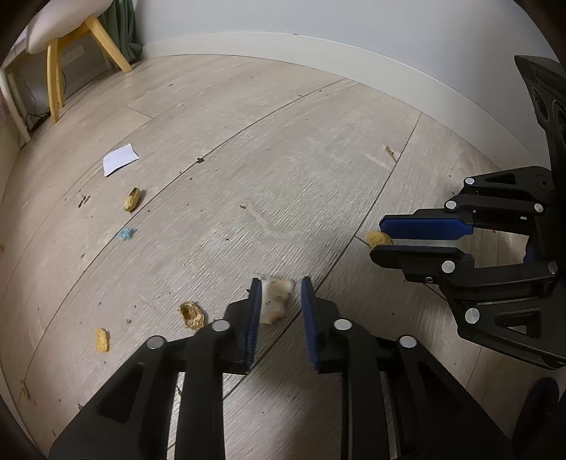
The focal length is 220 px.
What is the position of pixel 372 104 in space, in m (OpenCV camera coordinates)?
(0.149, -0.208, 0.295)

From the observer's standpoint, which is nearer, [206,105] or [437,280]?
[437,280]

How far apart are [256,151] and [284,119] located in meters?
0.074

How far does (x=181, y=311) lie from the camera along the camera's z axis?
0.133 m

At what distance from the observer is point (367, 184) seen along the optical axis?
0.649ft

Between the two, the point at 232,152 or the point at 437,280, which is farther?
the point at 232,152

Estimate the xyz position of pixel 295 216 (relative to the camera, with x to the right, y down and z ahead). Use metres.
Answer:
(0.012, -0.011, 0.178)

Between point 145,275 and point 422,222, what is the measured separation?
0.203m

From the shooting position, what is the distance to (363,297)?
143 millimetres

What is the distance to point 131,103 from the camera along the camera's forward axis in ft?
1.085

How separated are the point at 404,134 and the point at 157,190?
31.8cm

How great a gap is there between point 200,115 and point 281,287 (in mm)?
262

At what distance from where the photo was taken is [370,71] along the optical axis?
31.6 cm

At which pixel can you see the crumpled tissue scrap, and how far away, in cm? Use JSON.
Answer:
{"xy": [275, 300], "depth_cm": 13.7}

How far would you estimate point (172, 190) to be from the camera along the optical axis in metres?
0.192

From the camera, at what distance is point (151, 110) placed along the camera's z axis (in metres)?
0.293

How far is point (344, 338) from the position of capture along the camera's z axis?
0.234 ft

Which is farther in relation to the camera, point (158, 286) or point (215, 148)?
point (215, 148)
